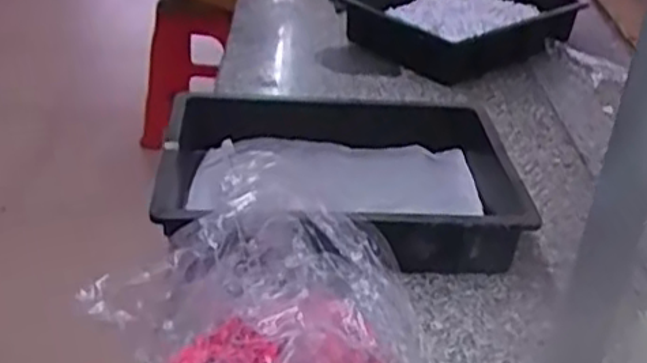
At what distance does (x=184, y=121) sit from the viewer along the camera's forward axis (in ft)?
3.69

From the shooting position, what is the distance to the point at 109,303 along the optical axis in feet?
2.49

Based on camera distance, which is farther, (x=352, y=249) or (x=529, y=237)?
(x=529, y=237)

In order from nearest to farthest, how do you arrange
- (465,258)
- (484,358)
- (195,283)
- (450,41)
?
(195,283)
(484,358)
(465,258)
(450,41)

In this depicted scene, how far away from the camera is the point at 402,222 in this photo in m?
0.91

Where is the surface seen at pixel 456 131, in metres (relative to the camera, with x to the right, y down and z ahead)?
(0.209, -0.079, 1.212)

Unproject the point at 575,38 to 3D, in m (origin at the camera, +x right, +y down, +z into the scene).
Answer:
(0.557, -0.316, 1.701)

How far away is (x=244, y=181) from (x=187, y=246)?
0.08 metres

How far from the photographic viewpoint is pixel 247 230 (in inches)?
30.23

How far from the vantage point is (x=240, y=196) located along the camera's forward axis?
0.75m

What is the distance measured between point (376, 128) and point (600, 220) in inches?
27.21

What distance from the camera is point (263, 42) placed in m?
1.49

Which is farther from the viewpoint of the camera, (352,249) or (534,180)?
(534,180)

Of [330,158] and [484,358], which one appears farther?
[330,158]

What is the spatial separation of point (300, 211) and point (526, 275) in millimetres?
335

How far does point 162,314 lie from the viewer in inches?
29.97

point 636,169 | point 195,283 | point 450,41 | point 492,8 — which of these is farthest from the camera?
point 492,8

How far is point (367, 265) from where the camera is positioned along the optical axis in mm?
808

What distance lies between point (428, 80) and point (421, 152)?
40.3 cm

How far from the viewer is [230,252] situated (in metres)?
0.78

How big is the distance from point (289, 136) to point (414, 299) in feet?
1.27

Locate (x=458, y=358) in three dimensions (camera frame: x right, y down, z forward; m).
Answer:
(0.147, 0.193, 0.850)

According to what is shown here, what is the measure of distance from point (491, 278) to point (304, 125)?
15.84 inches
